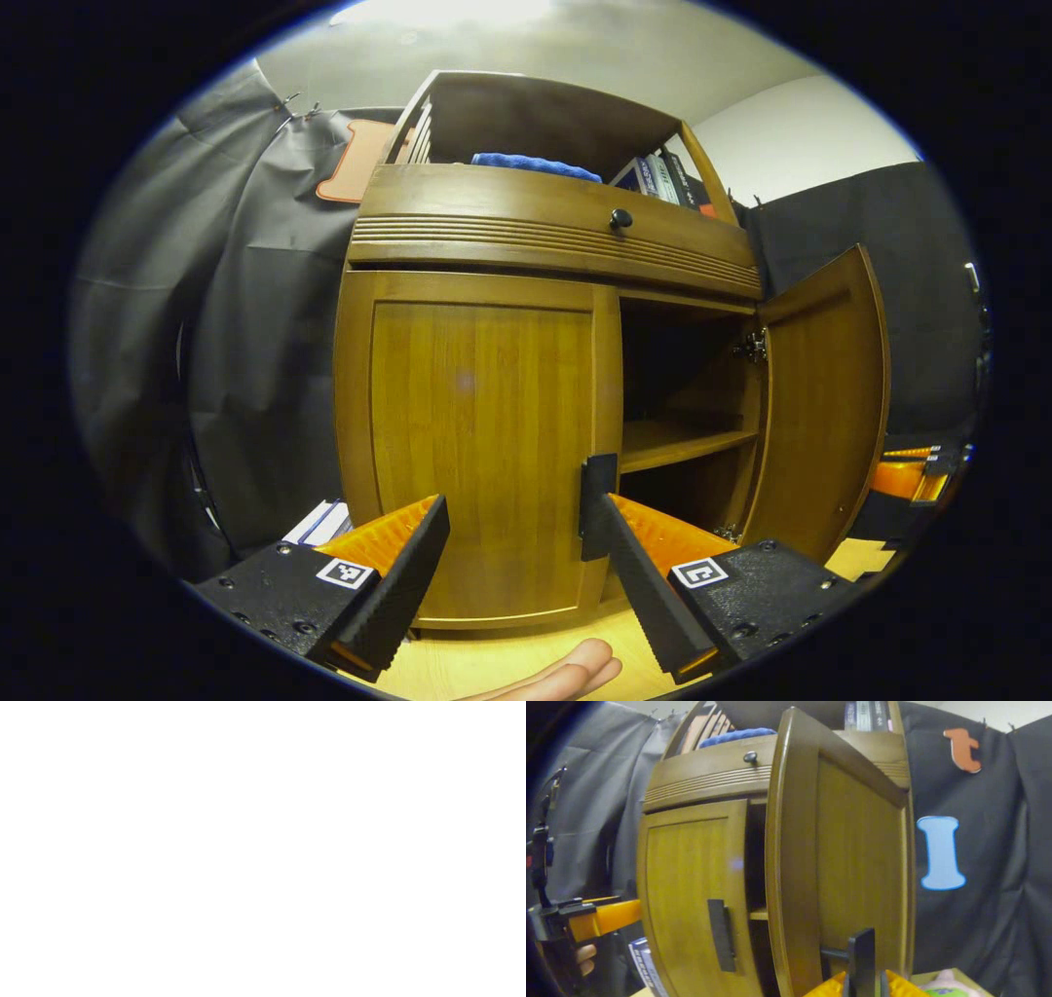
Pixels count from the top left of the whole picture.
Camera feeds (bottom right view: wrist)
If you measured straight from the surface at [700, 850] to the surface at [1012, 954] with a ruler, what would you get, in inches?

Around 53.9 in.

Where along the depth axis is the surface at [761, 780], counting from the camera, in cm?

The surface at [761, 780] sits about 37.7 cm away.

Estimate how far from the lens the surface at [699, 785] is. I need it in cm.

The depth is 39.4 cm.

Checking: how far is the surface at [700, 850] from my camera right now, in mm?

Close to 384 mm.

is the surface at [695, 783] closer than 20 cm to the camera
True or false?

False.

